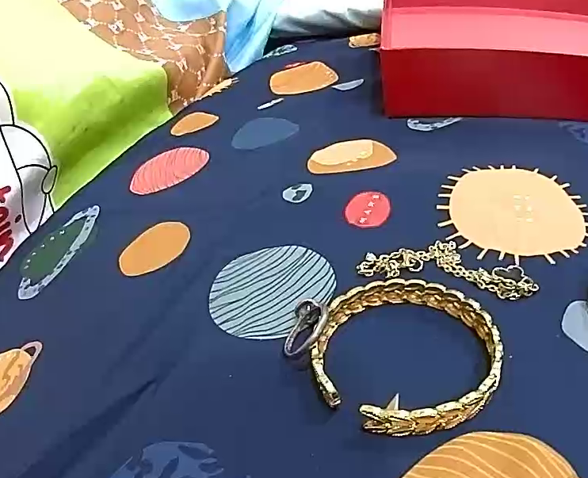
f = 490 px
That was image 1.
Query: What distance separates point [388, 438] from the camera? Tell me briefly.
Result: Point [388, 438] sits about 12.2 cm away.
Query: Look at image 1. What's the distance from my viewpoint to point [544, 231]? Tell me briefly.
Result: Around 18.2 cm.
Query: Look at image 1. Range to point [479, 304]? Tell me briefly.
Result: It's about 15.6 cm away.
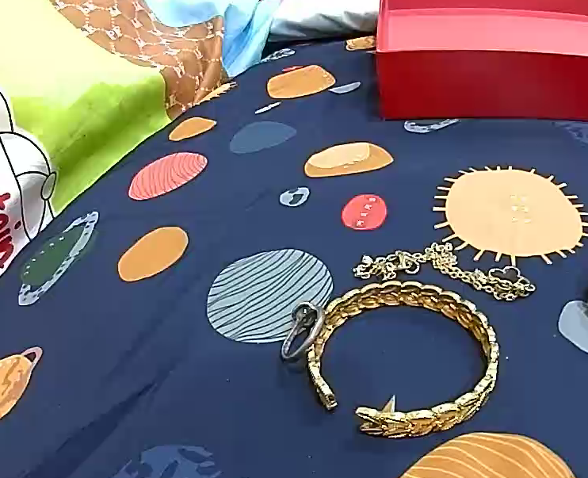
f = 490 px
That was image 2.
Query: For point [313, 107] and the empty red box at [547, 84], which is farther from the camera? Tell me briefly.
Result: Point [313, 107] sits farther back.
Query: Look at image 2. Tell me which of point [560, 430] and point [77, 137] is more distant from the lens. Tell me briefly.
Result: Point [77, 137] is further away.
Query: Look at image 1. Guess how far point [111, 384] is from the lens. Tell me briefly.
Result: Looks like 15.7 cm.
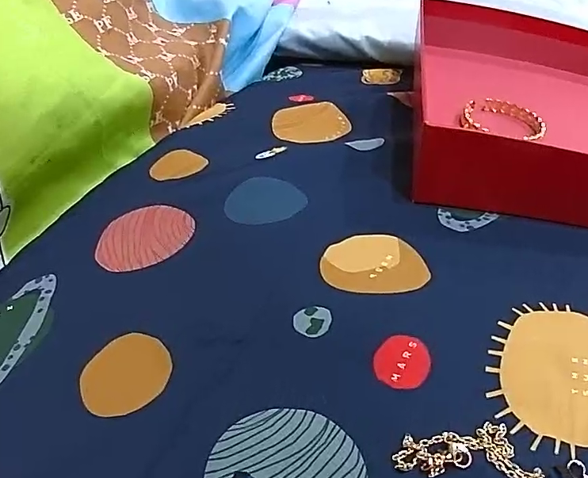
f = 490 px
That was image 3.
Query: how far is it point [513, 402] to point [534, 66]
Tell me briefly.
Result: They're about 36.3 cm apart.
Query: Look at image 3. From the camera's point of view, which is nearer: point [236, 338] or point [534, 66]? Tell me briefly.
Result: Going with point [236, 338].
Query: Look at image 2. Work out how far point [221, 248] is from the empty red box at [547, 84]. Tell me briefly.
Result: Close to 20.8 cm.
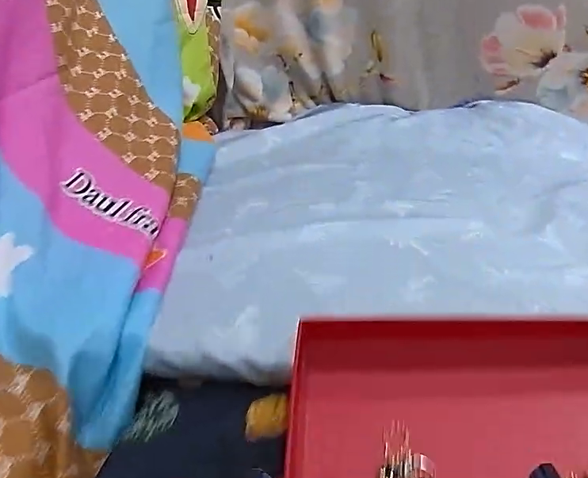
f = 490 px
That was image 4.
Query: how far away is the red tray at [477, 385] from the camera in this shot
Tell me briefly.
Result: It's about 29.5 cm away.
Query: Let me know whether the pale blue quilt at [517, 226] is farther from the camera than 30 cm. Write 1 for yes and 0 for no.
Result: 1
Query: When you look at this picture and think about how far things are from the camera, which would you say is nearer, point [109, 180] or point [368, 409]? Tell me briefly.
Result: Point [368, 409] is in front.
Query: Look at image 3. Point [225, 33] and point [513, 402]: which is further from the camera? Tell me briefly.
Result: Point [225, 33].
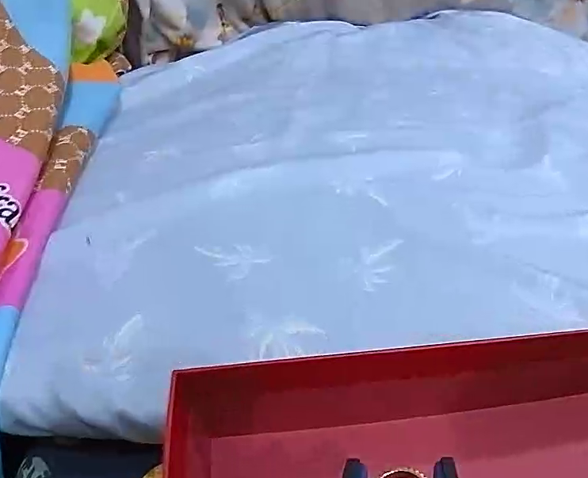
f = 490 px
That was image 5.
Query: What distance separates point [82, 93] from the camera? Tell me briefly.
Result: That's 50.6 cm.
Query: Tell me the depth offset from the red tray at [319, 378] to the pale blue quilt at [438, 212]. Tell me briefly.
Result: I'd say 15.9 cm.
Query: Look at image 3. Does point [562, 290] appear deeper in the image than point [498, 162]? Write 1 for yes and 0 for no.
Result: 0
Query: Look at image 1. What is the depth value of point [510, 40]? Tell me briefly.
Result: Depth: 36.9 cm.
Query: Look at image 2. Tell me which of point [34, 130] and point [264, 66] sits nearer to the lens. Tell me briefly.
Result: Point [34, 130] is closest.
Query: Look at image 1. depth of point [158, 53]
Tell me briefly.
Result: Depth: 39.8 cm.
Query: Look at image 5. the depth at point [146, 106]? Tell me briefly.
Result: Close to 56.8 cm.
